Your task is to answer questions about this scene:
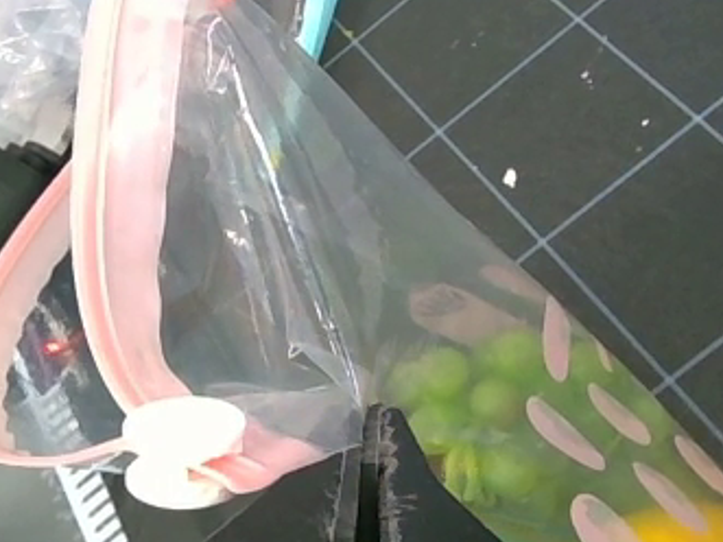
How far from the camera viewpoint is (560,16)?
53.1cm

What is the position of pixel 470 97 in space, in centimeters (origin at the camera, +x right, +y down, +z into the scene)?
(6.8, -10.7, 53.3)

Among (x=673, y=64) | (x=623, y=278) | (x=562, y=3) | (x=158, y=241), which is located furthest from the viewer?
(x=562, y=3)

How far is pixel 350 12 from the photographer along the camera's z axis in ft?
1.971

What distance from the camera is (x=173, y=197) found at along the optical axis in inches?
5.24

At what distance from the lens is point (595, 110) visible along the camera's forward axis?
496mm

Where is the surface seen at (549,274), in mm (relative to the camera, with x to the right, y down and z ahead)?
(103, 2, 465)

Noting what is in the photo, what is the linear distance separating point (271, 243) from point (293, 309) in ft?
0.035

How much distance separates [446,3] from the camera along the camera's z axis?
1.870 feet

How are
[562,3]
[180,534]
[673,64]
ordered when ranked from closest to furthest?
1. [180,534]
2. [673,64]
3. [562,3]

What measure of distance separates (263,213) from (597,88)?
1.338ft

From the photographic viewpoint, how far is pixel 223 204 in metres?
0.134

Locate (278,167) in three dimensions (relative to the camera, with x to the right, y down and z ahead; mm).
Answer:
(-13, -16, 137)

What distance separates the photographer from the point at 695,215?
0.447m

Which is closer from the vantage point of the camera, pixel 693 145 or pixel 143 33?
pixel 143 33

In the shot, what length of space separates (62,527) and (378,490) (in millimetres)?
475

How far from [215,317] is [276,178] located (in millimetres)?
24

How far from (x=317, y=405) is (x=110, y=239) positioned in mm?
40

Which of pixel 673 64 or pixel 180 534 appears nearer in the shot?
pixel 180 534

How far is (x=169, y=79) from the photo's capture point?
0.136 metres

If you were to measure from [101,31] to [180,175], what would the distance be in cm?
2.5

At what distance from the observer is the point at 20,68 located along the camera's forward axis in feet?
1.901

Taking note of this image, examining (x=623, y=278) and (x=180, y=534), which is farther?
(x=623, y=278)
